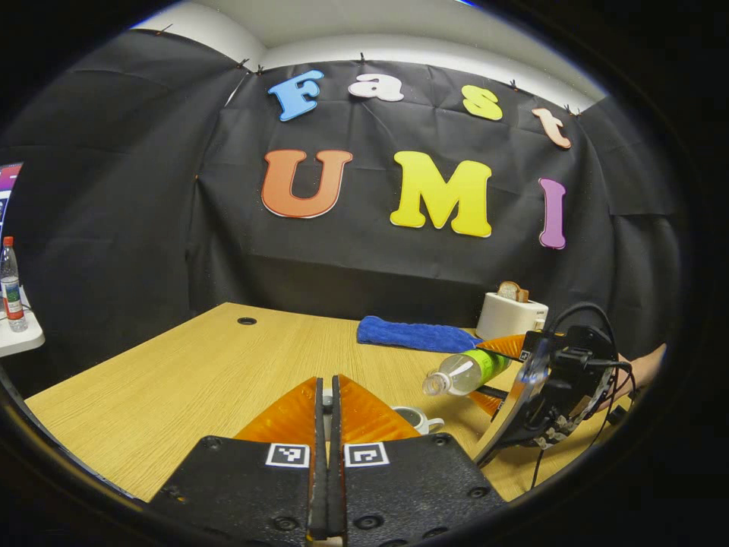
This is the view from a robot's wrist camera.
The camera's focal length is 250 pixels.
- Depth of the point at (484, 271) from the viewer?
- 70.7 centimetres.
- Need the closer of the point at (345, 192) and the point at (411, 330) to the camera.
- The point at (411, 330).
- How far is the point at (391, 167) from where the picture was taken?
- 71.9 centimetres.
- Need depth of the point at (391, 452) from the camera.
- 6.2 centimetres.
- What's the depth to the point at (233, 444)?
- 5.6 centimetres.
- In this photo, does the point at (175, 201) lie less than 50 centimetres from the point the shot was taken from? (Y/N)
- N.
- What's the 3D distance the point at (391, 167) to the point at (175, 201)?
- 74.4 centimetres.
